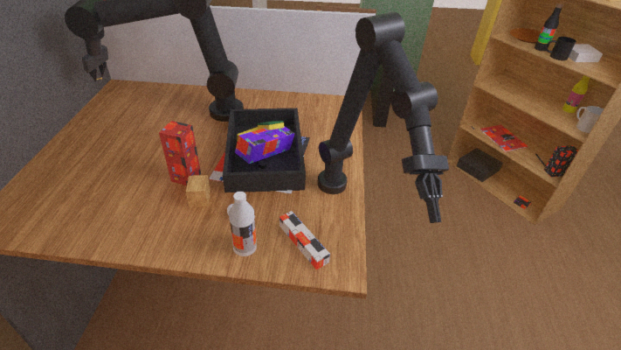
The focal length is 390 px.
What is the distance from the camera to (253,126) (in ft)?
5.015

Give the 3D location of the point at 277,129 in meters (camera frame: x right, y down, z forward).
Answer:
(-0.118, -0.160, 1.375)

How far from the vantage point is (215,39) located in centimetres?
136.0

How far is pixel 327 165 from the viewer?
1.222m

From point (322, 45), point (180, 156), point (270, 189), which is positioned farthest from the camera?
point (322, 45)

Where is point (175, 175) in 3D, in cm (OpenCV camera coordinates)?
(-44.1, 0.1, 125.1)

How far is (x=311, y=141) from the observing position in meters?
1.477

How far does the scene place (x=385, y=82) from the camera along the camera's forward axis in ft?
9.327

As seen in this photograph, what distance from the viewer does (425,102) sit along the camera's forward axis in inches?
36.16

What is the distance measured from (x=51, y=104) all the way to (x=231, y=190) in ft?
2.613

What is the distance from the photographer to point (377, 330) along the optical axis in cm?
187.3

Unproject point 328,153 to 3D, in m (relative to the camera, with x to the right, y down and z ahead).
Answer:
(0.053, -0.064, 1.164)

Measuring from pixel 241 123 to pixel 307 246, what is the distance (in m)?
0.654

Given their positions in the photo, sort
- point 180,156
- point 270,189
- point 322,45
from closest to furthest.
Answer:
point 180,156
point 270,189
point 322,45

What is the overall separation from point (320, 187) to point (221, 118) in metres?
0.536

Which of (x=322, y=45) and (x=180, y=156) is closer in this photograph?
(x=180, y=156)

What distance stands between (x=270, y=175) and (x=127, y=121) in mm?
718

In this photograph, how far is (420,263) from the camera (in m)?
2.163

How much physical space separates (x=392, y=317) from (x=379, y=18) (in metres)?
1.510

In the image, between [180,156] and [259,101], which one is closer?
[180,156]

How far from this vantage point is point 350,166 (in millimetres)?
1377

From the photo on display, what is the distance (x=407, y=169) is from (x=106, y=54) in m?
1.212
